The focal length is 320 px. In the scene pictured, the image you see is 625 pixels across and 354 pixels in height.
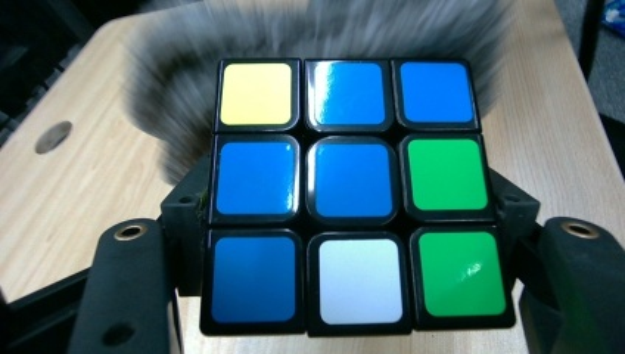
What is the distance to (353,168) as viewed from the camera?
0.242 ft

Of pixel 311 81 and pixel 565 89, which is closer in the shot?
pixel 311 81

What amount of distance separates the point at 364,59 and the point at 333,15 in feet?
0.04

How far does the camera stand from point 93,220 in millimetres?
276

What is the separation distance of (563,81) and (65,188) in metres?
0.43

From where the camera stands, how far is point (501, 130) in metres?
0.21

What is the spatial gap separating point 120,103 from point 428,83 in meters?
0.39

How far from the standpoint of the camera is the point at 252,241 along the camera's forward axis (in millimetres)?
70

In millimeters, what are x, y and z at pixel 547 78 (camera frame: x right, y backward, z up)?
(167, -223, 69)

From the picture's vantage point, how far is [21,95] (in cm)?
148.9

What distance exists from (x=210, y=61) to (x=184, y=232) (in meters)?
0.06

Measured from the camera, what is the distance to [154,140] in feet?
1.03

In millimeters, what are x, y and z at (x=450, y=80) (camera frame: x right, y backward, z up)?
(35, -79, 24)

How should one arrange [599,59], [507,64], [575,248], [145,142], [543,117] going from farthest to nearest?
[599,59]
[145,142]
[507,64]
[543,117]
[575,248]

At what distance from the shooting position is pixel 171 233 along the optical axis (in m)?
0.07

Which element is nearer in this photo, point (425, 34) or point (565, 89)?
point (425, 34)

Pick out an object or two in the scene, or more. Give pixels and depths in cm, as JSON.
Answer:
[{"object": "puzzle cube", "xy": [347, 193], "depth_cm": 7.2}]

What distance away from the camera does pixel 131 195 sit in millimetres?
279
